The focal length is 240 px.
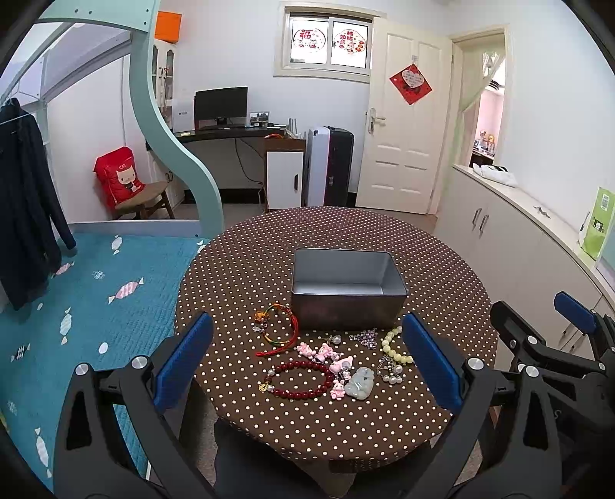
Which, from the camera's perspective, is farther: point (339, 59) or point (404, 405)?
point (339, 59)

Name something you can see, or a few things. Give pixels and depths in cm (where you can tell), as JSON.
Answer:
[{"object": "teal rug", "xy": [77, 307]}, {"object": "door", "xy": [403, 134], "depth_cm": 193.4}, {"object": "red-and-green cord bracelet", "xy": [278, 326]}, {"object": "hanging dark coat", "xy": [27, 199]}, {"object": "pale jade pendant", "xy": [360, 382], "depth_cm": 22.9}, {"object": "round polka-dot table", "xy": [442, 276], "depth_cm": 40.1}]

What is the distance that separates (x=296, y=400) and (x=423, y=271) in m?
0.33

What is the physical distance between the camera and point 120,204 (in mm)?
1288

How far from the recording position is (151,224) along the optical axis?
88.7 cm

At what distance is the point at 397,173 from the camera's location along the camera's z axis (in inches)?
85.16

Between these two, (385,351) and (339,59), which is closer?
(385,351)

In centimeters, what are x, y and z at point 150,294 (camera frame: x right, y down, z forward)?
(-52.9, 15.9, 65.2)

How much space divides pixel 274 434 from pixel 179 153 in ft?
2.88

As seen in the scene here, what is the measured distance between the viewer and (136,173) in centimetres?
156.0

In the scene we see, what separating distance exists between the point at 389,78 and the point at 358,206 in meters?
1.35

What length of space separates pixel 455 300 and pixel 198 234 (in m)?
0.93

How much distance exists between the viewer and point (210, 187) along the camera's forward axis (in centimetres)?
80.7

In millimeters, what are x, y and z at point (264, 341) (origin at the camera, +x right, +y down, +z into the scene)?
(-55, 118, 276)

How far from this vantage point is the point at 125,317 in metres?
0.56

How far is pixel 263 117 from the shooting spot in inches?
71.83

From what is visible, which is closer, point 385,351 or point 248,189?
point 385,351

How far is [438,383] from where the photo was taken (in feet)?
0.23
